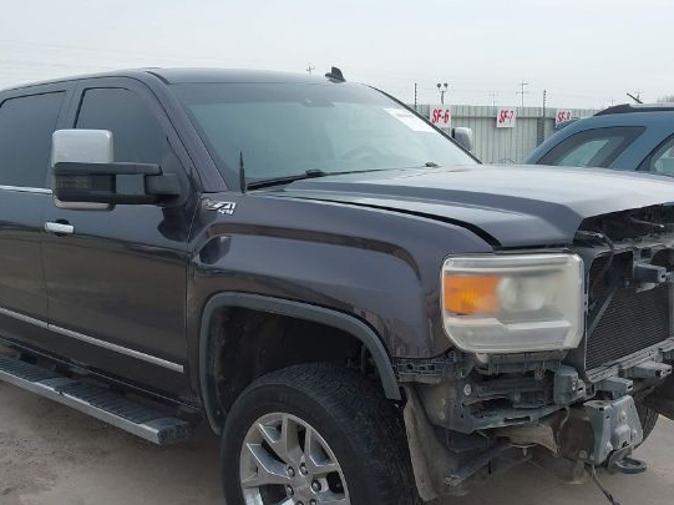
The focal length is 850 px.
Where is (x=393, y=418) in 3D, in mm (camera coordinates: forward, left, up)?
(2998, -199, -589)

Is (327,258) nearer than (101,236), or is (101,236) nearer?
(327,258)

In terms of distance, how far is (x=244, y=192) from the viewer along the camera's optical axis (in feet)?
11.1

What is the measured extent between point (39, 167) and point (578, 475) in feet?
10.7

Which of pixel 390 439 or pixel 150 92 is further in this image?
pixel 150 92

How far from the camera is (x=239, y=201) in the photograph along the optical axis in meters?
3.37

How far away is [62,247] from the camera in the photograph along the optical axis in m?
4.22

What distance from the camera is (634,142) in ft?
19.9

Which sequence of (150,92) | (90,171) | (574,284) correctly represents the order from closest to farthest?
1. (574,284)
2. (90,171)
3. (150,92)

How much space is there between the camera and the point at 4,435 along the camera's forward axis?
4.98 m

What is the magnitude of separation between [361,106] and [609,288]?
1.94 meters

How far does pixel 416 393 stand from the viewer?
2.83 m

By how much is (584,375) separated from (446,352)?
510 millimetres

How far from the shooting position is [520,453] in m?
3.04

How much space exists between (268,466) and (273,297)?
2.19ft

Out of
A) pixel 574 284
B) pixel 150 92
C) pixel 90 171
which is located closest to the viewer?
pixel 574 284

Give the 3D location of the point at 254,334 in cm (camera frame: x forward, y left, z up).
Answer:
(354, 34, -34)

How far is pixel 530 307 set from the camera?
106 inches

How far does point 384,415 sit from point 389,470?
203mm

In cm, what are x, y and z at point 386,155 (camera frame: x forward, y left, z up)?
(421, -24, 47)

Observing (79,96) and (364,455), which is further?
(79,96)

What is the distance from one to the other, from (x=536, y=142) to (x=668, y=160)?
60.0ft

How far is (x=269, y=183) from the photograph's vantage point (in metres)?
3.62
